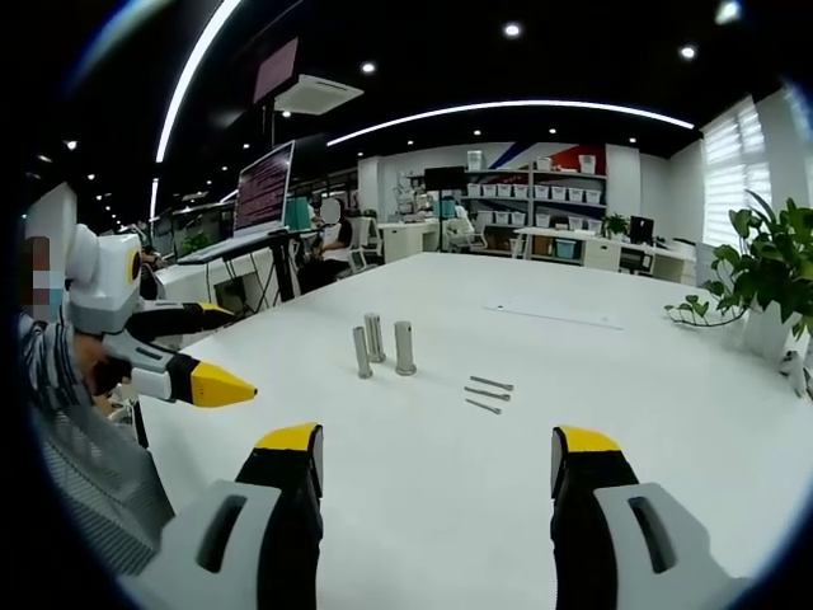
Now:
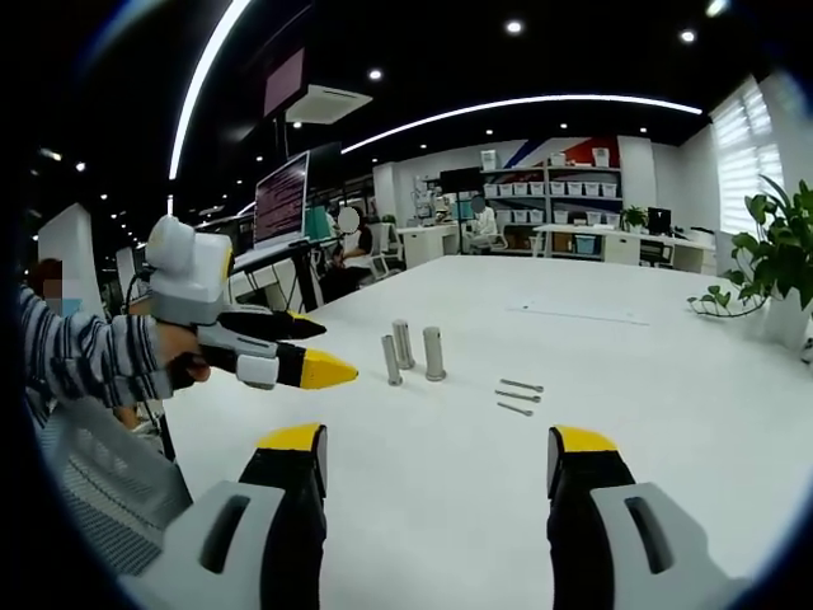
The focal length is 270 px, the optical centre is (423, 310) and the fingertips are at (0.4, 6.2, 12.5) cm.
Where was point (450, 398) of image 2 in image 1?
[420, 393]
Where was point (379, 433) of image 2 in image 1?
[347, 426]
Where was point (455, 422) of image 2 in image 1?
[423, 417]
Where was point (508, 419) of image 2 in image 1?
[477, 416]
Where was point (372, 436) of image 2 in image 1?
[341, 428]
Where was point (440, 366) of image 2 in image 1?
[410, 361]
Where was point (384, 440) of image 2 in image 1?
[352, 432]
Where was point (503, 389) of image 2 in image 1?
[473, 386]
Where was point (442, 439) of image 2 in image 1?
[410, 433]
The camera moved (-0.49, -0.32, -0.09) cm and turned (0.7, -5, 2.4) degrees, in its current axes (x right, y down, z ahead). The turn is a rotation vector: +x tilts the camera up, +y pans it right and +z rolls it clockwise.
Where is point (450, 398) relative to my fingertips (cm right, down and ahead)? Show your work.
In image 1: (420, 393)
Lens distortion: small
Without the rotation = (420, 393) rotated by (-0.7, 5, -2.4) degrees = (447, 396)
Parallax in x = 447 − 450 = -3 px, too small to triangulate
Depth by eye ≈ 28.7 cm
Right of the camera ≈ 3.0 cm
Down from the camera ≈ 9.7 cm
From the fingertips = (right, down, depth) − fingertips = (3.0, 9.7, 28.7) − (0.4, 6.2, 12.5) = (2.6, 3.5, 16.2) cm
Between the fingers? no
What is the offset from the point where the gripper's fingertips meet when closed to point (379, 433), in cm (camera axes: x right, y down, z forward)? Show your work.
In image 1: (347, 426)
Lens distortion: small
Without the rotation = (347, 426) rotated by (-0.7, 5, -2.4) degrees = (376, 430)
Parallax in x = 376 − 379 = -3 px, too small to triangulate
Depth by eye ≈ 24.3 cm
Right of the camera ≈ -4.3 cm
Down from the camera ≈ 12.1 cm
From the fingertips = (right, down, depth) − fingertips = (-4.3, 12.1, 24.3) − (0.4, 6.2, 12.5) = (-4.7, 5.9, 11.8) cm
Between the fingers? no
